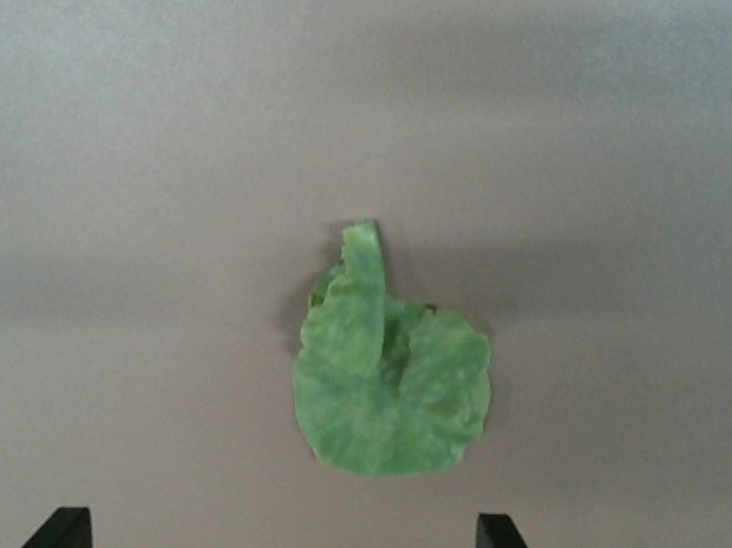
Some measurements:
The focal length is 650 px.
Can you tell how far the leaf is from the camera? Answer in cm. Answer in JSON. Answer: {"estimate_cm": 34.6}
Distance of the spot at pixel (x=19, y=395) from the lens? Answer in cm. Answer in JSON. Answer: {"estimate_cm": 34.1}
